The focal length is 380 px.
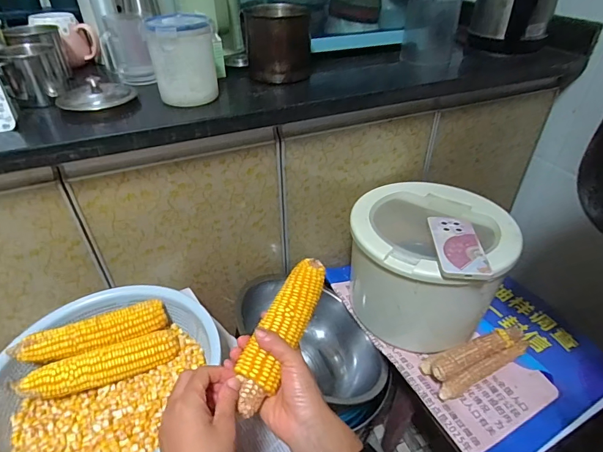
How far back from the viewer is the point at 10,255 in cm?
58.9

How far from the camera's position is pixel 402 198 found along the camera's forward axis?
77.2cm

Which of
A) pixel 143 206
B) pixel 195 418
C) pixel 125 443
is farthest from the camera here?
pixel 143 206

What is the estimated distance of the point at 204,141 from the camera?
2.014ft

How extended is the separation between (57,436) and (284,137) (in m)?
0.536

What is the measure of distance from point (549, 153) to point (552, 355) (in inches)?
20.14

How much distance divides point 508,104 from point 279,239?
0.586m

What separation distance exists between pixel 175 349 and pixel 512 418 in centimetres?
55.0

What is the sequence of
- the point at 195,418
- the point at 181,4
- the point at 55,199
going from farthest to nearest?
the point at 181,4, the point at 55,199, the point at 195,418

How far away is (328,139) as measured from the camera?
2.323ft

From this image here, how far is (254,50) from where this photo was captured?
2.184 feet

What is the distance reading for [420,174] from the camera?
0.852 metres

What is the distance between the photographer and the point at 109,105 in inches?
23.96

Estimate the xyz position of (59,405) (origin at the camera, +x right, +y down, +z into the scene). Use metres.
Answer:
(-0.326, 0.241, 0.513)

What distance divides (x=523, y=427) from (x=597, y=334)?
624mm

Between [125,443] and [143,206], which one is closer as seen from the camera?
[125,443]

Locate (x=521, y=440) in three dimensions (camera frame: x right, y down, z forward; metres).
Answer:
(0.347, 0.340, 0.603)

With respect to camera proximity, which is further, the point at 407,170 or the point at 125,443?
the point at 407,170

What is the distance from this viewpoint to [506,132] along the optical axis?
0.899 m

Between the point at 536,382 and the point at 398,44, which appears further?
the point at 398,44

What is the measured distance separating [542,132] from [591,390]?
601 mm

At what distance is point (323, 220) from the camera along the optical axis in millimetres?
820

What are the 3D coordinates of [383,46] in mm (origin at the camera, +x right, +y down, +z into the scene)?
(177, -391, 829)
